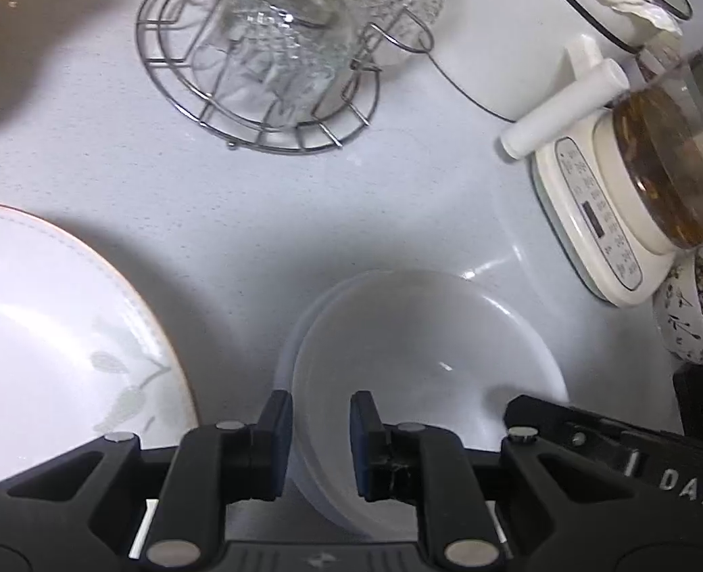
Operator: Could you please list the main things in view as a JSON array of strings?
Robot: ["white plate with leaf pattern", "white bowl", "wire rack", "clear glasses", "appliance with control panel and brown liquid in a glass vessel", "white patterned cup", "black gripper"]
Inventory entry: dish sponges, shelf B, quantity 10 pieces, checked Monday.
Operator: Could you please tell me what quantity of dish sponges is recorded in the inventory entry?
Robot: The recorded quantity of dish sponges is 10 pieces.
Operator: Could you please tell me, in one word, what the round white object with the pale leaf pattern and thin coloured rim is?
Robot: Plate
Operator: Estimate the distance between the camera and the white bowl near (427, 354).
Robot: The camera is 21.2 centimeters from the white bowl near (427, 354).
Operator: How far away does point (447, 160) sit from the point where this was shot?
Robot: 36.1 centimeters.
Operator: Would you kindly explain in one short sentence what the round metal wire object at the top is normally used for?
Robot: It is normally used for holding or draining drinking glasses.
